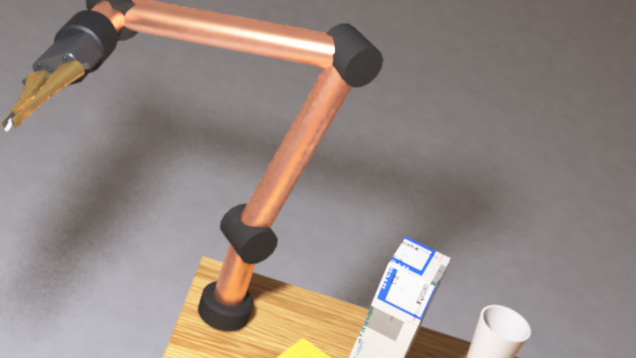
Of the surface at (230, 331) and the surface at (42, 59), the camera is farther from the surface at (230, 331).
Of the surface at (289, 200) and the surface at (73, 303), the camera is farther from the surface at (289, 200).
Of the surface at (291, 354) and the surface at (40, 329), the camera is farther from the surface at (40, 329).
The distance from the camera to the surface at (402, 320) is 1.30 m.
